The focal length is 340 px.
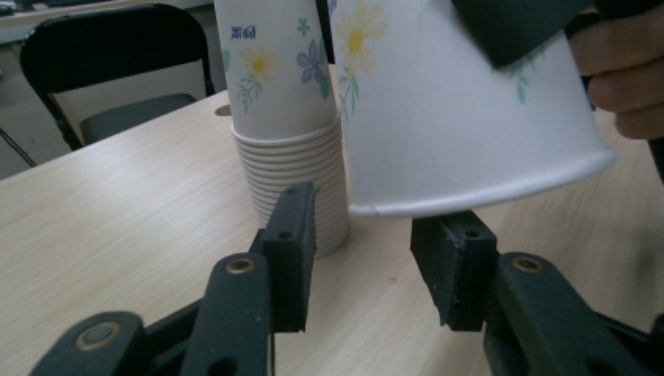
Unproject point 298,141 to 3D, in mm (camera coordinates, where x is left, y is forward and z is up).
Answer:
(20, 202, 28)

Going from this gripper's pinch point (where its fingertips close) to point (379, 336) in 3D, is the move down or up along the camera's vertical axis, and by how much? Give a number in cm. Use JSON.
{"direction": "down", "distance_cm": 8.1}

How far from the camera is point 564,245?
24.9cm

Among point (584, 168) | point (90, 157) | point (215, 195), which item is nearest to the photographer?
point (584, 168)

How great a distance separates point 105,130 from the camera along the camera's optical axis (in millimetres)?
1060

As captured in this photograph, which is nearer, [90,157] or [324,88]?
[324,88]

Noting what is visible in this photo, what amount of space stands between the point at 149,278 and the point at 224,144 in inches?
8.25

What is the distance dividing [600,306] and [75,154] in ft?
1.852

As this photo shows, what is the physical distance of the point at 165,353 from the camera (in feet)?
0.201

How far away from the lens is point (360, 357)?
19.5 centimetres

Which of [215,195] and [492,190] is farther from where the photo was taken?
[215,195]

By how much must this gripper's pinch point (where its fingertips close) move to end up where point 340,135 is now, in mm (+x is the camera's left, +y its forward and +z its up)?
(4, 112, 42)

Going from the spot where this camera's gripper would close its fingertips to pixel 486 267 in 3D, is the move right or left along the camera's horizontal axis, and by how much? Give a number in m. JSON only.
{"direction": "right", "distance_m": 0.025}

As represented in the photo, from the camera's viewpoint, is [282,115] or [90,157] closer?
[282,115]

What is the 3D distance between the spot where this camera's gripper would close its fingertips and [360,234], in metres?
0.166

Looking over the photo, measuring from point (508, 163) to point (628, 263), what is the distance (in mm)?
213

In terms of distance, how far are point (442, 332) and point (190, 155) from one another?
1.115 ft

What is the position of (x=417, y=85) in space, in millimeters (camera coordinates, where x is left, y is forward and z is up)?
(-25, 99, 30)

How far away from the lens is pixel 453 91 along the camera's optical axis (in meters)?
0.096

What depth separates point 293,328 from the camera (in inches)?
3.16

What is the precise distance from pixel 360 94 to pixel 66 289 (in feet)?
0.901

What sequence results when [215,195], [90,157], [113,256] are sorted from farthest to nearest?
[90,157] → [215,195] → [113,256]

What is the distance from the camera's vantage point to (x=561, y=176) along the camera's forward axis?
0.092 m

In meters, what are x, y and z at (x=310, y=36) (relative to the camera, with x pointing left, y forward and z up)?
(0.012, 0.187, 0.083)

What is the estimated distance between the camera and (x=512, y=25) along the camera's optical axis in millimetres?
90

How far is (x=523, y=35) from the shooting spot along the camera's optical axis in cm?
9.0
